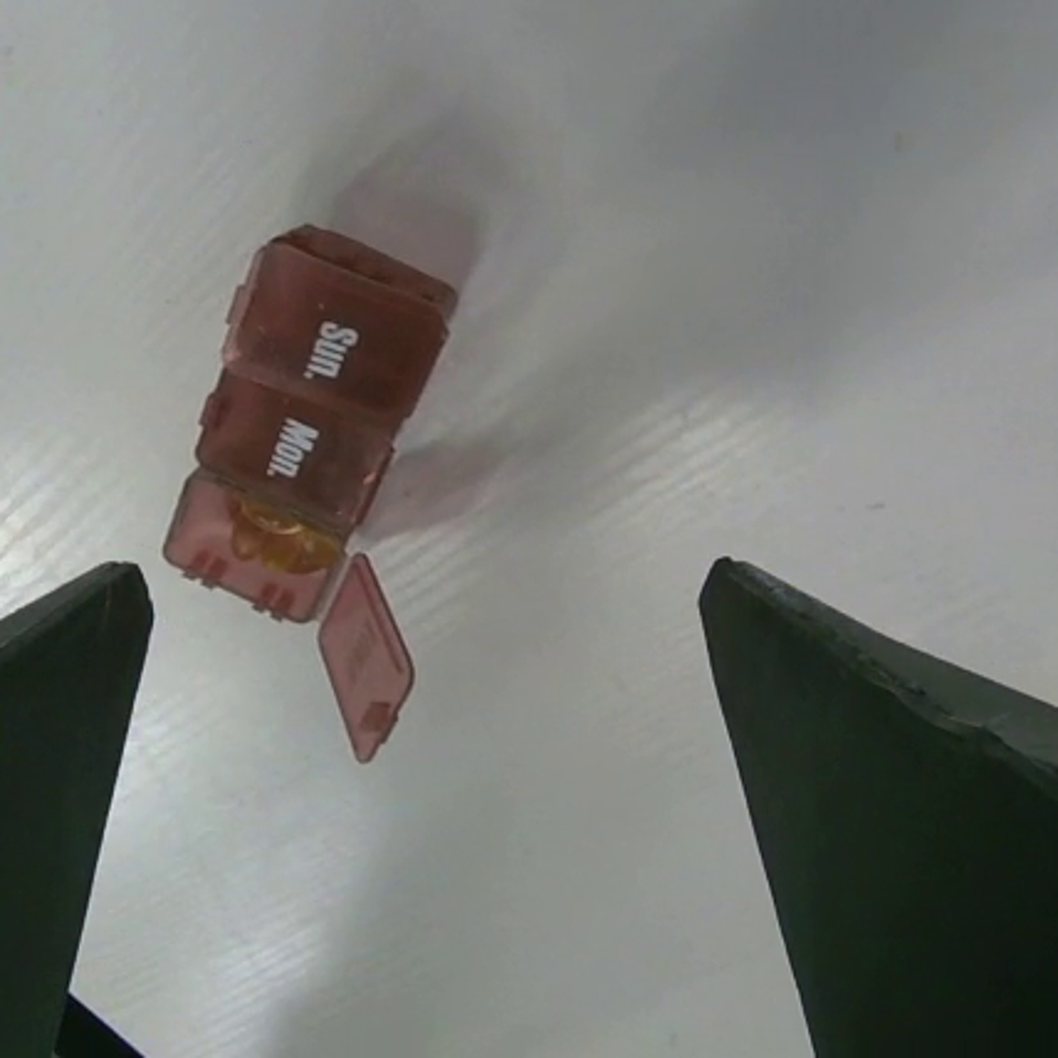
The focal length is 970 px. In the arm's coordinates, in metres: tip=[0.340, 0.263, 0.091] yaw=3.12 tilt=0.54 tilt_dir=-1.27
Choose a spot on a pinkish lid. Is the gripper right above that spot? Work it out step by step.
Pinkish lid: pixel (362, 648)
Spot straight below the gripper: (488, 426)
Offset right in the image: about -0.020 m
Offset up in the image: about -0.036 m
Image right, in the arm's axes = (cos(yaw), sin(yaw)) = (cos(3.12), sin(3.12)) = (-1.000, 0.022)
Image up, in the arm's axes = (-sin(yaw), cos(yaw)) = (-0.022, -1.000)
Move = offset right * image right + offset up * image up = -0.020 * (-1.000, 0.022) + (-0.036) * (-0.022, -1.000) = (0.021, 0.036) m
Target = tip + move = (0.340, 0.263) + (0.021, 0.036) = (0.361, 0.299) m
Distance to move = sqrt(0.021^2 + 0.036^2) = 0.042 m
Lined up (within 0.02 m)? 0.042 >= 0.02, so no
